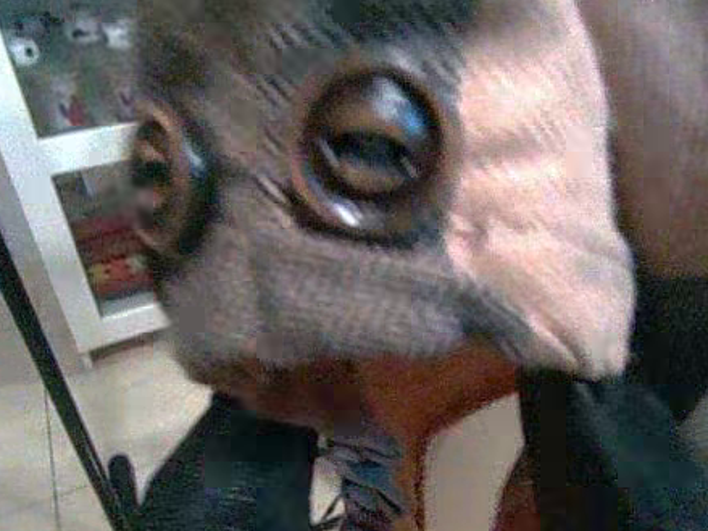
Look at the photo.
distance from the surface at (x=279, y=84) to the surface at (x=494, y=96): 2.1 centimetres
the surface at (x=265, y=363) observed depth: 6.6 centimetres
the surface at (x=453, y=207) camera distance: 6.6 centimetres
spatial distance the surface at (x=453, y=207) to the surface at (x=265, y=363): 2.4 centimetres
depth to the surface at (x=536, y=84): 6.8 centimetres
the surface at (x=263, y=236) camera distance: 6.4 centimetres
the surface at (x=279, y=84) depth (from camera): 6.4 centimetres
